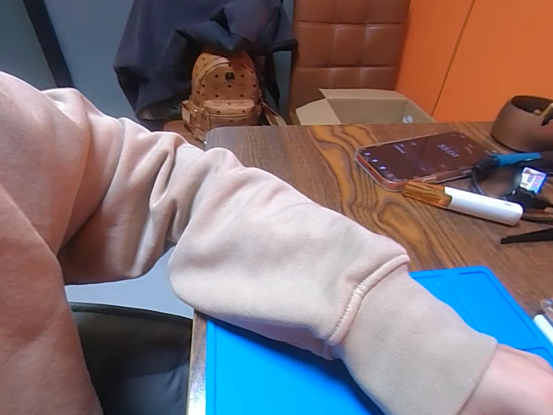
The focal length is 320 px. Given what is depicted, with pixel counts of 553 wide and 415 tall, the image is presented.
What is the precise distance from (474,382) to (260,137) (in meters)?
0.357

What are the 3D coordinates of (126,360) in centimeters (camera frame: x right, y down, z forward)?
(-18.4, 18.7, 39.5)

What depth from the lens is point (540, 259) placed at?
11.23 inches

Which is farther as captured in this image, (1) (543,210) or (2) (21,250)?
(1) (543,210)

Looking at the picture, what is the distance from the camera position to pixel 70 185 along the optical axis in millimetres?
220

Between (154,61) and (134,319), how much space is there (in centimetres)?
84.4

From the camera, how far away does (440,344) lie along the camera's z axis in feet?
0.529

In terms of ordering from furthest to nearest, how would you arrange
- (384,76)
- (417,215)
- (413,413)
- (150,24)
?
(384,76), (150,24), (417,215), (413,413)

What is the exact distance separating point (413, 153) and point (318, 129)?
0.436 feet

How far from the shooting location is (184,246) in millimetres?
233

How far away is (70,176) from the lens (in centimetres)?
21.8

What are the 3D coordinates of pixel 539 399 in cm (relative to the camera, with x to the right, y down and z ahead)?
(11.2, 8.2, 13.7)

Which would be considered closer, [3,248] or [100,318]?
[3,248]

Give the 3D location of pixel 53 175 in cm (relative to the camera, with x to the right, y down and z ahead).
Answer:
(-14.5, -2.1, 21.0)

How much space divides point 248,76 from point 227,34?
4.73 inches

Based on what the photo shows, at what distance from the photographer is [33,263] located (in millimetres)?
196

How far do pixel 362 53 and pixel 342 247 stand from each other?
1.197m

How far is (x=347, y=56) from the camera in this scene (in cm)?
120.1

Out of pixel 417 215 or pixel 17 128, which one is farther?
pixel 417 215

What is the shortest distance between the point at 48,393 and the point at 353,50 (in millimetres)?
1270

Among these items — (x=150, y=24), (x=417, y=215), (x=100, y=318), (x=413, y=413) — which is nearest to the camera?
(x=413, y=413)

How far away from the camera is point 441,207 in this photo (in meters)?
0.330

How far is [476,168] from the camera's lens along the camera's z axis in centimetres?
35.5
